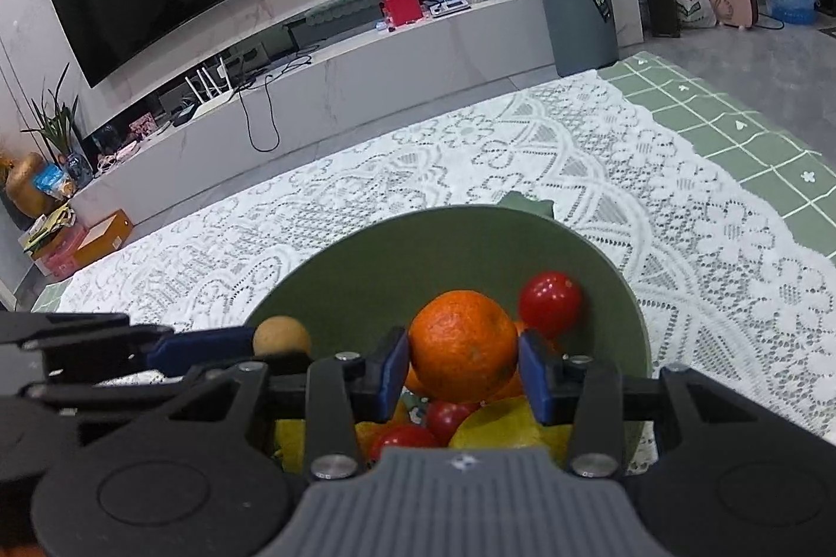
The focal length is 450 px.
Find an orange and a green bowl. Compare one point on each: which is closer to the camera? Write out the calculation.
Orange: pixel (463, 341), depth ≈ 13.4 cm
Green bowl: pixel (368, 285), depth ≈ 25.2 cm
Compare the depths: 13.4 < 25.2
Closer: orange
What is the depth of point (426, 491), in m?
0.051
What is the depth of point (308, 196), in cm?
47.6
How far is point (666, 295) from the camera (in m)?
0.252
